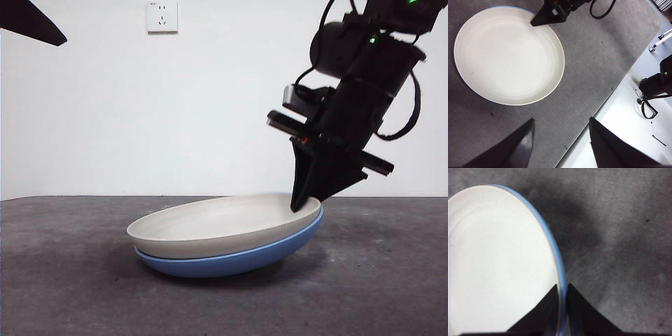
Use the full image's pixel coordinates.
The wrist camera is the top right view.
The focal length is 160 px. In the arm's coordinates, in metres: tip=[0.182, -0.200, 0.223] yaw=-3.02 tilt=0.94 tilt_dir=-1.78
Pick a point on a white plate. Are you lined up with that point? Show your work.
White plate: at (508, 56)
Going straight down, the gripper lands at: (518, 151)
Gap right in the picture ~ -0.049 m
Gap up in the picture ~ 0.181 m
Picture right, in the arm's axes = (cos(yaw), sin(yaw)) = (cos(-3.02), sin(-3.02)) = (-0.993, -0.121)
Picture up, in the arm's axes = (-sin(yaw), cos(yaw)) = (0.121, -0.993)
Move = gap right * picture right + gap up * picture up = -0.049 * (-0.993, -0.121) + 0.181 * (0.121, -0.993) = (0.071, -0.174) m
New position = tip + move = (0.182, -0.200) + (0.071, -0.174) = (0.253, -0.374) m
Distance to move = sqrt(0.071**2 + (-0.174)**2) = 0.188 m
Lined up (within 0.02 m)? 0.188 >= 0.02, so no
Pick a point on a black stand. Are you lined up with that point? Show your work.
Black stand: at (654, 85)
Going straight down, the gripper lands at: (518, 151)
Gap right in the picture ~ 0.364 m
Gap up in the picture ~ 0.190 m
Picture right, in the arm's axes = (cos(yaw), sin(yaw)) = (cos(-3.02), sin(-3.02)) = (-0.993, -0.121)
Picture up, in the arm's axes = (-sin(yaw), cos(yaw)) = (0.121, -0.993)
Move = gap right * picture right + gap up * picture up = 0.364 * (-0.993, -0.121) + 0.190 * (0.121, -0.993) = (-0.338, -0.233) m
New position = tip + move = (0.182, -0.200) + (-0.338, -0.233) = (-0.156, -0.433) m
Distance to move = sqrt((-0.338)**2 + (-0.233)**2) = 0.411 m
Lined up (within 0.02 m)? 0.411 >= 0.02, so no
